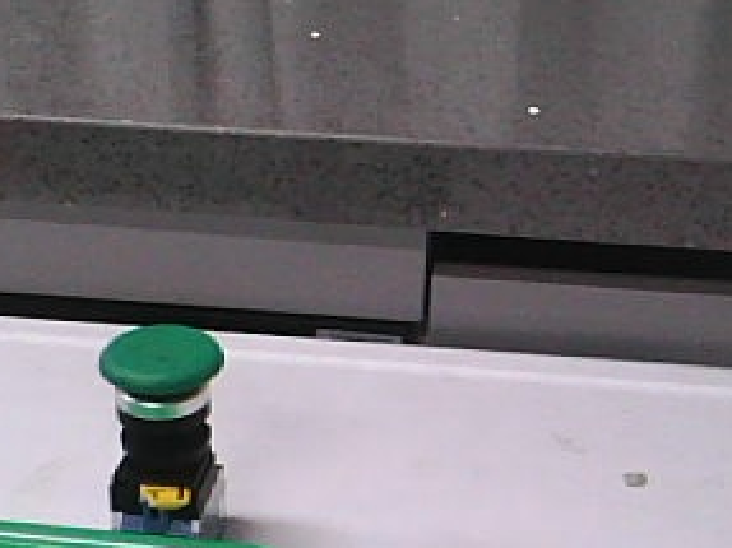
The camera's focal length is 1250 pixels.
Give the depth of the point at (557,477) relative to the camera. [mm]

~468 mm

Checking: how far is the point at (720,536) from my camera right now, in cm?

~43.8 cm

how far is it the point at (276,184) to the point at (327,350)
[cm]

~7.9 cm

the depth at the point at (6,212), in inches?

~22.0 in

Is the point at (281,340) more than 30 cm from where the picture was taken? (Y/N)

Y

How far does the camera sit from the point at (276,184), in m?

~0.527 m

